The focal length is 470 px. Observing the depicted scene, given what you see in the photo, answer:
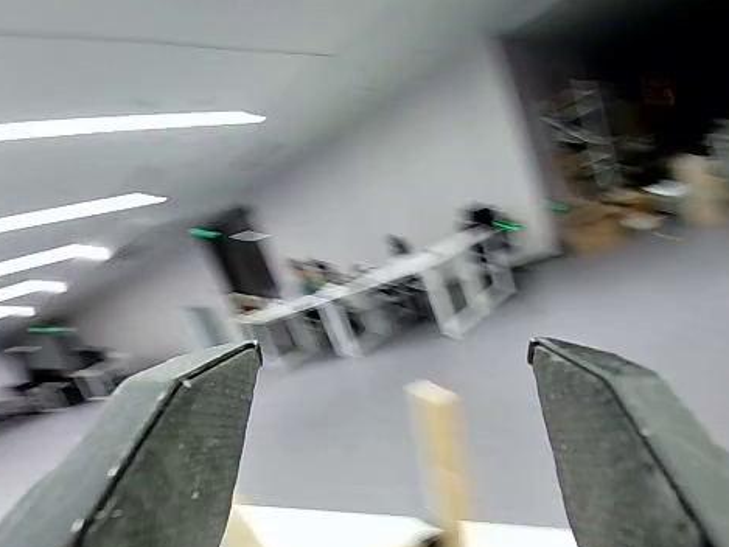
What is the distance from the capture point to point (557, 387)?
8.6cm

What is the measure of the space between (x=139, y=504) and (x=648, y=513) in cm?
6.5

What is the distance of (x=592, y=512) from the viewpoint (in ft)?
0.229

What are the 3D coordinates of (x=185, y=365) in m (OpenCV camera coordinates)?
(-0.030, 0.016, 0.080)

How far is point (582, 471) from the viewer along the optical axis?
0.074 meters

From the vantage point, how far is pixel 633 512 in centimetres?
5.9

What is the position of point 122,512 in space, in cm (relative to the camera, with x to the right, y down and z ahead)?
(-2.9, 2.9, 5.7)

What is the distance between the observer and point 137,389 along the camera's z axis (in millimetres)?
73

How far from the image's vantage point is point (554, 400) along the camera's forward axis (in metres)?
0.087

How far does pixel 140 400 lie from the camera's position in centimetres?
7.0

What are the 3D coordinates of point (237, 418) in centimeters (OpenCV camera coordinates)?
(-2.5, 2.8, 9.1)

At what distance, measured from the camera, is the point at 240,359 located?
0.094 m

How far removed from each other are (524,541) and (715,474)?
486 mm

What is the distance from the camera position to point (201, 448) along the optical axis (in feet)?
0.247
